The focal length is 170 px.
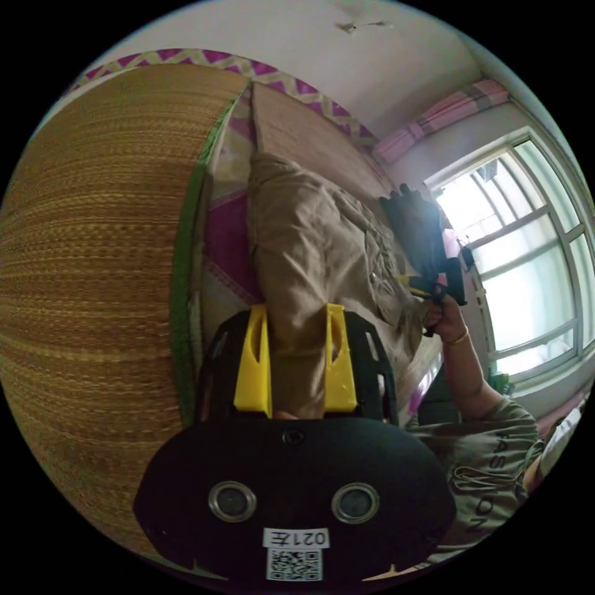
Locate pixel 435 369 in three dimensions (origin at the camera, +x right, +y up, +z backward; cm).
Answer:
(58.0, -28.9, -60.0)

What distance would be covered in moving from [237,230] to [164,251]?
10.7cm

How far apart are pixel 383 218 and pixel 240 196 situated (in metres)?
0.66

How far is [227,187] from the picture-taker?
0.787ft

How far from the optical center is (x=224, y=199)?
23.0 cm

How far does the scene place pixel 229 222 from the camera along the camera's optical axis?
226mm

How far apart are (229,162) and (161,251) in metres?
0.24

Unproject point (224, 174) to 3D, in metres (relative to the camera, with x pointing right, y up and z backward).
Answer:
(-0.137, 0.227, -0.244)

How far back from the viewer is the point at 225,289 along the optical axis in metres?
0.20

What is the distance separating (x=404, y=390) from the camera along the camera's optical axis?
416 millimetres

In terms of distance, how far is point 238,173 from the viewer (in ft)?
0.87

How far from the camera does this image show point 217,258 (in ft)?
0.67

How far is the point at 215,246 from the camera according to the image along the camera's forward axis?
20.5 cm

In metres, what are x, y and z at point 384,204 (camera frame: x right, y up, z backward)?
(0.390, 0.465, -0.699)

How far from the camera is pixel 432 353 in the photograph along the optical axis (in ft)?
2.02

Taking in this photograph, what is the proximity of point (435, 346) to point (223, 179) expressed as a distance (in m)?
0.95
